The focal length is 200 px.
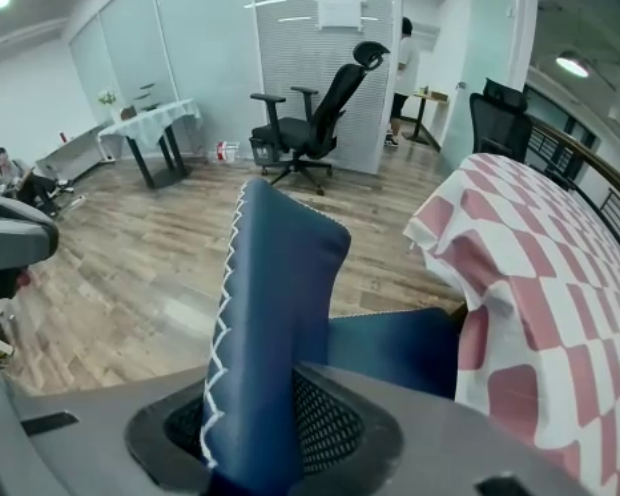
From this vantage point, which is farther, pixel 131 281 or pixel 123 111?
pixel 123 111

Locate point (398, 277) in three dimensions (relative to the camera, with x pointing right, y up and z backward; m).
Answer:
(0.498, -0.158, -1.111)

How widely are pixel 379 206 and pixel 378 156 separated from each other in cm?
60.2

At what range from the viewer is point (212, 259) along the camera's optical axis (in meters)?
1.118

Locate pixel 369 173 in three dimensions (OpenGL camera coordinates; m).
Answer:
(0.597, 0.732, -1.961)

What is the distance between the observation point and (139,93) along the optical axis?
1419 millimetres

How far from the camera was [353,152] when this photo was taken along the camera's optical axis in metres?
1.854

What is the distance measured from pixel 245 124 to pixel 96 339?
221.0 centimetres

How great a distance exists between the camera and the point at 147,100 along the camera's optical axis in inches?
58.90

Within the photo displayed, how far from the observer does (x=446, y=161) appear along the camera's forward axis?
86.93 inches

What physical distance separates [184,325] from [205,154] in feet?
6.492

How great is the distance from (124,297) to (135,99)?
7.065 feet

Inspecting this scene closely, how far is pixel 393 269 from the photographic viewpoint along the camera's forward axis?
1.150m

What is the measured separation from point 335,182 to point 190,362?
1.707m

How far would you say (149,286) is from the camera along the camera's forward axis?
0.943 m

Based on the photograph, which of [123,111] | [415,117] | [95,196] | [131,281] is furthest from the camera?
[415,117]

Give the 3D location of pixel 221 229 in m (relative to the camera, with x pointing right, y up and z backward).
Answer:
(-0.610, 0.136, -1.309)

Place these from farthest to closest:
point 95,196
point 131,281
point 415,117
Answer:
point 415,117
point 95,196
point 131,281

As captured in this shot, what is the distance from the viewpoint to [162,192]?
65.00 inches

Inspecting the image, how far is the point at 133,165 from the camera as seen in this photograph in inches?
86.79

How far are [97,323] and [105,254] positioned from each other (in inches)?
25.02

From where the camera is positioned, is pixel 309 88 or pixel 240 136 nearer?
pixel 309 88

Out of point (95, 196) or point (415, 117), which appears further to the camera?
point (415, 117)
